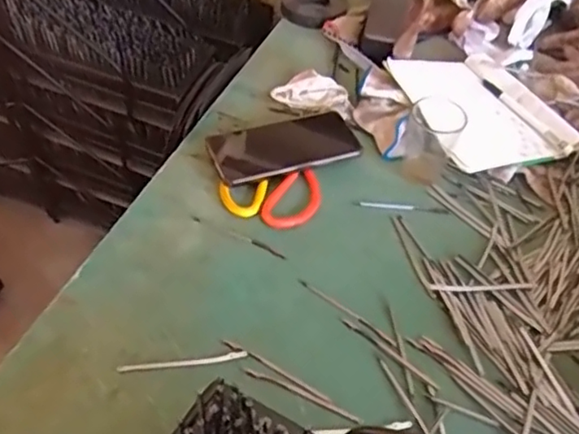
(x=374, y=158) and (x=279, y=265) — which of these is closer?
(x=279, y=265)

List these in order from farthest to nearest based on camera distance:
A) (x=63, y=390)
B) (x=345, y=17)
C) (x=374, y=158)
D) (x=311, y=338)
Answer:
(x=345, y=17)
(x=374, y=158)
(x=311, y=338)
(x=63, y=390)

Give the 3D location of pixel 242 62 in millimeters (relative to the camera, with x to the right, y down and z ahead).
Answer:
(-62, -205, 819)

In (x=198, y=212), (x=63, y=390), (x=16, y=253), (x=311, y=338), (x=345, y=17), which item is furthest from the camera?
(x=16, y=253)

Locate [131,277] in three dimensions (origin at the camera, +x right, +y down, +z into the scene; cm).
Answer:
(-14.5, 5.6, 56.9)

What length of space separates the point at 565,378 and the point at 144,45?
2.576 ft

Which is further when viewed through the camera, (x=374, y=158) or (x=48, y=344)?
(x=374, y=158)

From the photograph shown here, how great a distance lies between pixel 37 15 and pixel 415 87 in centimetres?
64.8

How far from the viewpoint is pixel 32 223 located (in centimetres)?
138.0

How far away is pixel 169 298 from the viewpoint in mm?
558

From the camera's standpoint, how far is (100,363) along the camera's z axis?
506 mm

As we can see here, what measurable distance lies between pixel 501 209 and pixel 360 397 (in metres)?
0.284

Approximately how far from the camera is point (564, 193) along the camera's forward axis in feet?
2.267

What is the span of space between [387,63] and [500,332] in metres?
0.382

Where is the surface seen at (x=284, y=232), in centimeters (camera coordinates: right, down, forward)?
(-0.5, 1.5, 62.7)

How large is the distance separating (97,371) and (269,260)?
18.7cm

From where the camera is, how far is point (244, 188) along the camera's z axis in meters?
0.648

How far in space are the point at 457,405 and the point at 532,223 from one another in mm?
243

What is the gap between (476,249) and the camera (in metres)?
0.628

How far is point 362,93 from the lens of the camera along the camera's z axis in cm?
75.4

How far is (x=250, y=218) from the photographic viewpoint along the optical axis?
632 mm

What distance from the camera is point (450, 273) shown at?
0.601 meters
